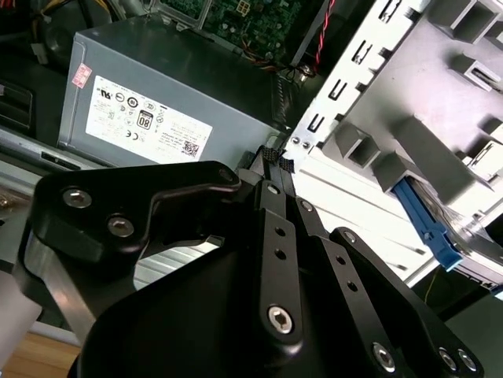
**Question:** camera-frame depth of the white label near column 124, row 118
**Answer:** As far as I can tell, the white label near column 124, row 118 is 202 mm from the camera.

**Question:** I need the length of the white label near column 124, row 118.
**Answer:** The estimate for the length of the white label near column 124, row 118 is 77 mm.

